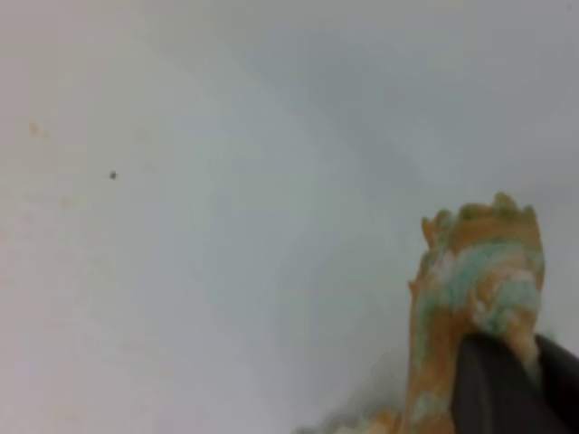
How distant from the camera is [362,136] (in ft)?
0.72

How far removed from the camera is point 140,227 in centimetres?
21.3

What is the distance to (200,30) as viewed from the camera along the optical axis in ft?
0.74

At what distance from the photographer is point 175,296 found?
0.21 m

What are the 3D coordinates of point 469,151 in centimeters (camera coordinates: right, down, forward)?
(7.5, -3.2, 21.9)

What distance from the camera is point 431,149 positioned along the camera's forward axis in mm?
219

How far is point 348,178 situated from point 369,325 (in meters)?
0.06

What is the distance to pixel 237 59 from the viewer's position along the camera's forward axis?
0.737 ft

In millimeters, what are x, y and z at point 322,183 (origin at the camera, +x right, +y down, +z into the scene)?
(17, -19, 216)

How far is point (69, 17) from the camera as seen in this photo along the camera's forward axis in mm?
228

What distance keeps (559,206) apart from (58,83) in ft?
0.67

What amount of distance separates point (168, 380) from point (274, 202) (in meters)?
0.08

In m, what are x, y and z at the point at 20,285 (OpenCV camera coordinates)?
(-0.098, 0.020, 0.209)

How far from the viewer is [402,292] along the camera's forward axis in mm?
209

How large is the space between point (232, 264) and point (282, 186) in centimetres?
3.6

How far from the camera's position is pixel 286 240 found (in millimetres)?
212

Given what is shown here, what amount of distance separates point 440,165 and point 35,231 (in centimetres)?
15.9
